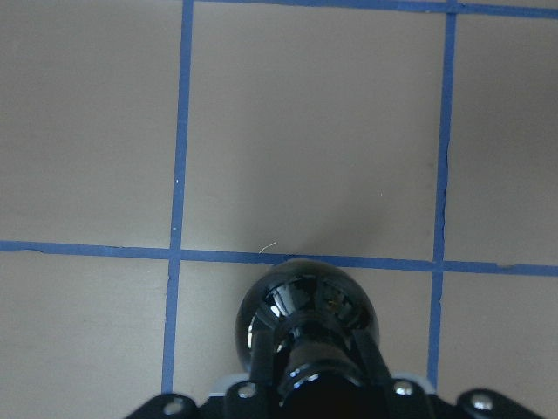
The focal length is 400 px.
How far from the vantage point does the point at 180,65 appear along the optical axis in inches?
14.81

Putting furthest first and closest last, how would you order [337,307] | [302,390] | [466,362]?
[466,362], [337,307], [302,390]

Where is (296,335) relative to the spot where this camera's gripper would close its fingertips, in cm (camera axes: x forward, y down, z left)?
(0.6, -0.6, 0.6)

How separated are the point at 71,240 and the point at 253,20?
266 mm

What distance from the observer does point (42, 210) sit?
1.229 ft

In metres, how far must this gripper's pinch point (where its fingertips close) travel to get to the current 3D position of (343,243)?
0.220

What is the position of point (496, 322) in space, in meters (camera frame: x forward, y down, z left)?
(0.373, 0.105, -0.198)

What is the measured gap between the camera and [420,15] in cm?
37.7

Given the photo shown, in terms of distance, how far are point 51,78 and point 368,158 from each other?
1.001ft

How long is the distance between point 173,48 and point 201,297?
0.764 feet

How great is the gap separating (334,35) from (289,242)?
0.197 metres

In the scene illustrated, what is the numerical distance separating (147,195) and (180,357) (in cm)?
15.3

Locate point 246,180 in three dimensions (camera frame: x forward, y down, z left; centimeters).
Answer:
(37.5, -2.6, 3.4)

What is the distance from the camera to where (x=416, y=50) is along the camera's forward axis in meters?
0.376

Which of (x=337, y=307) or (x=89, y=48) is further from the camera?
(x=89, y=48)

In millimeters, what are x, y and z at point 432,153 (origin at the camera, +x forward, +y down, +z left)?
(375, -52, -139)

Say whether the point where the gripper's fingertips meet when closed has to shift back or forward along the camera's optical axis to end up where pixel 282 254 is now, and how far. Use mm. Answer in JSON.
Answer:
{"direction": "forward", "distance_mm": 213}

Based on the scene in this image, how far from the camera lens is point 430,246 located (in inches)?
14.71

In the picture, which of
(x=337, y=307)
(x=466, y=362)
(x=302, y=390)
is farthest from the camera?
(x=466, y=362)

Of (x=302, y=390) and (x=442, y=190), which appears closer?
(x=302, y=390)

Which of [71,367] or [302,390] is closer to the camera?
[302,390]

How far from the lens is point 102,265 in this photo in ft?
1.227

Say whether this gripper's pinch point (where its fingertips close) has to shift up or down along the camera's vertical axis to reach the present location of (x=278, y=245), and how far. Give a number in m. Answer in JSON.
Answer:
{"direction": "up", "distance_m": 0.024}

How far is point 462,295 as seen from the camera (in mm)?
373

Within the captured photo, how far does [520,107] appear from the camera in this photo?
37.5cm

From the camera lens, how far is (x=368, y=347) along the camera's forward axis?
0.143m

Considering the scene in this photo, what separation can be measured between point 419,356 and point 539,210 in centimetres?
17.5
